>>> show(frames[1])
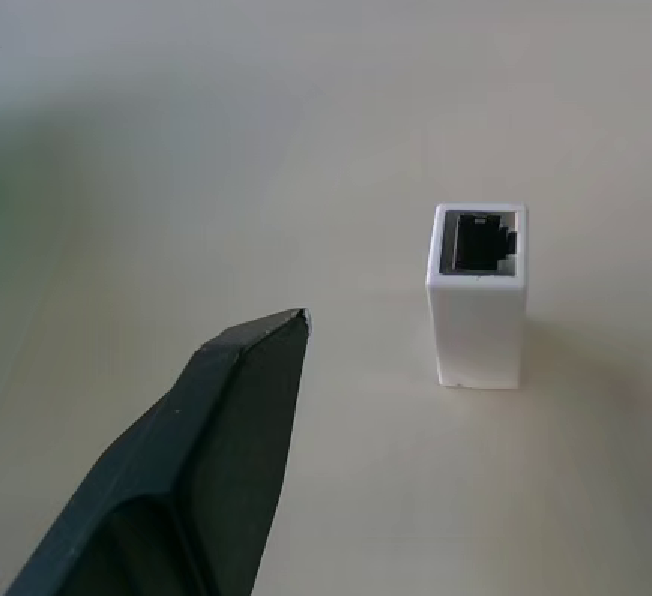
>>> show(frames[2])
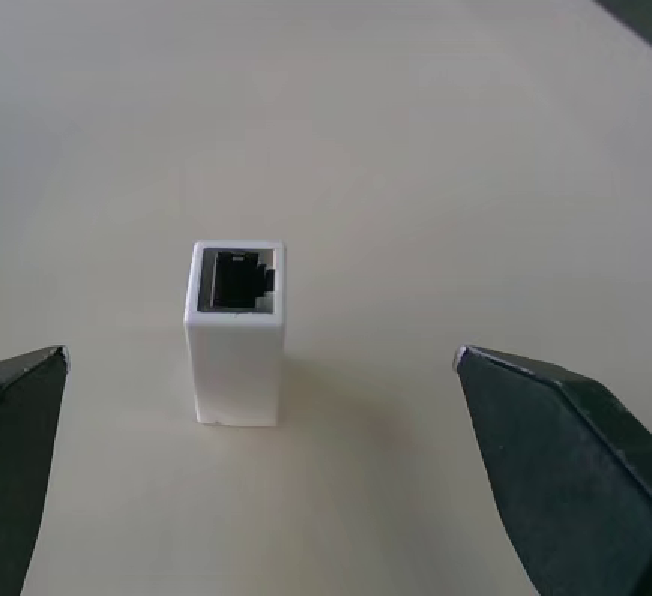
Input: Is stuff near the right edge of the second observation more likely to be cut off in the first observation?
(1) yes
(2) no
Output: 1
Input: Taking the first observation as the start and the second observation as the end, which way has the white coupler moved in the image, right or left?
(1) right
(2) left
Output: 2
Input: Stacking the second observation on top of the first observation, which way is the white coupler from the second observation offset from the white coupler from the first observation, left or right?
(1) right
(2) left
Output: 2
